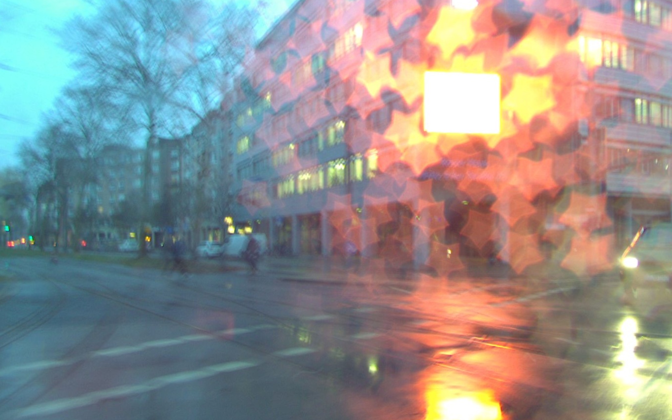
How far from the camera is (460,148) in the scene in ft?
102

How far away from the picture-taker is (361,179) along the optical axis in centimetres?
3632

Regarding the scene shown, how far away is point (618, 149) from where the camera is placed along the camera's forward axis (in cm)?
3541

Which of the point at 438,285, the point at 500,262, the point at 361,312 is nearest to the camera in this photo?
the point at 361,312

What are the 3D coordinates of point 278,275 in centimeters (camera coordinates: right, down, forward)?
(-236, 257, 1959)

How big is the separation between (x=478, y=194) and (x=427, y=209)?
3.72 meters

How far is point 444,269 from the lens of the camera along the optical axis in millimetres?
26690

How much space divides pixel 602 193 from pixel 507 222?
5.13 m

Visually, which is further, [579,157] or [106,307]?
[579,157]

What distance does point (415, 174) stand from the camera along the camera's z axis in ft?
96.0

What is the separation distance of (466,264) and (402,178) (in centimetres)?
644

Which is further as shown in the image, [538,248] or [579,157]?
[538,248]

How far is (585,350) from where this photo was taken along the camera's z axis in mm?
28735

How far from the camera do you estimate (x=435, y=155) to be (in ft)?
96.5

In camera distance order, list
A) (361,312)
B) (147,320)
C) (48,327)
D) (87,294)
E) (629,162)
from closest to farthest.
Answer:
(48,327) < (147,320) < (361,312) < (87,294) < (629,162)

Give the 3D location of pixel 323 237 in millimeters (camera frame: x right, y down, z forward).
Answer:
(-1120, 2248, 41012)

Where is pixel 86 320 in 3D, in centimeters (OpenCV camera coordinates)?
(-468, 199, 867)

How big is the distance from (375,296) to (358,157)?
952 inches

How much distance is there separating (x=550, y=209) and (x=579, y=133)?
5.37 meters

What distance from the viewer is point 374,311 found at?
1033 centimetres

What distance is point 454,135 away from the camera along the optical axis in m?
31.0

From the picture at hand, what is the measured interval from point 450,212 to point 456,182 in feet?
37.1

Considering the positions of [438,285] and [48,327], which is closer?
[48,327]
